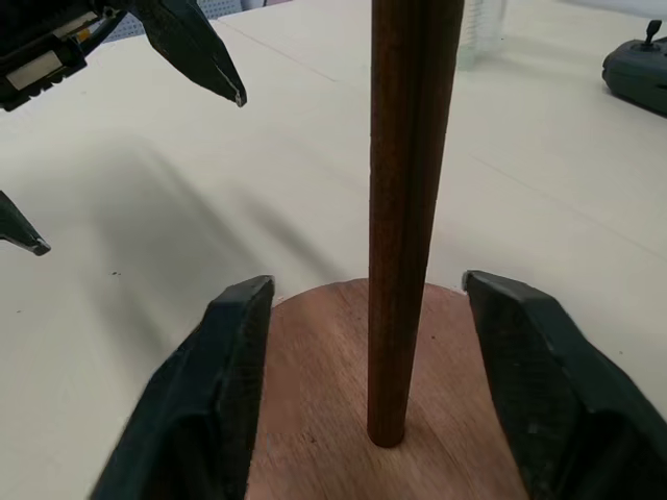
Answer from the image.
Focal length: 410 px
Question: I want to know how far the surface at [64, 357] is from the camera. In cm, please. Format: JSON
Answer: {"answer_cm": 18.8}

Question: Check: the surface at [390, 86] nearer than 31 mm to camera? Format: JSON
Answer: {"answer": false}

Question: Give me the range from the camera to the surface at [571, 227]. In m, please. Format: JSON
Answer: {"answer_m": 0.238}

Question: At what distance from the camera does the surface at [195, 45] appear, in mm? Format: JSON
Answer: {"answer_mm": 130}

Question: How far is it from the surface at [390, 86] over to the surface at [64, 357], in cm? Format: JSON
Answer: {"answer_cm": 19.6}

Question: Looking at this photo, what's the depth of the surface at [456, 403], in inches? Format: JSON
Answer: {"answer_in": 5.4}

